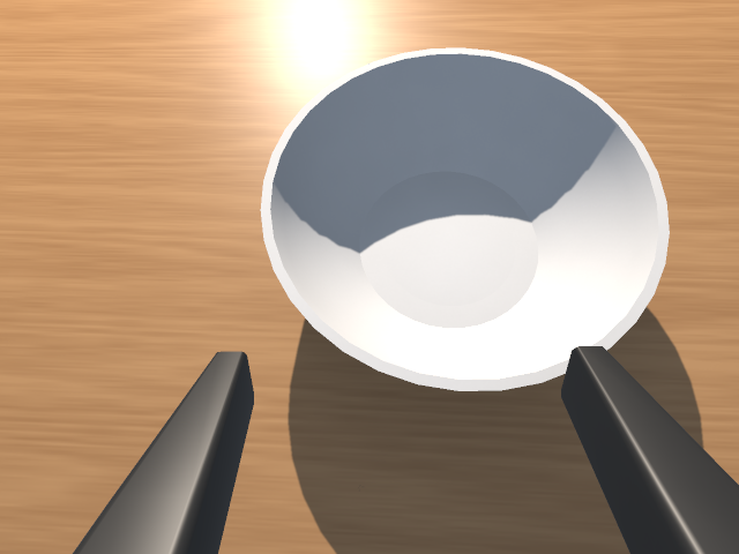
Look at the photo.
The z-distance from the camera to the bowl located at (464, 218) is 7.5 in.
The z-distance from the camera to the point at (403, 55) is 7.1 in.
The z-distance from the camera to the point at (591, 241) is 6.8 in.
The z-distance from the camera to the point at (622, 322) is 5.4 in.
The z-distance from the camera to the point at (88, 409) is 6.7 in.
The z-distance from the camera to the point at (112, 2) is 10.0 in.
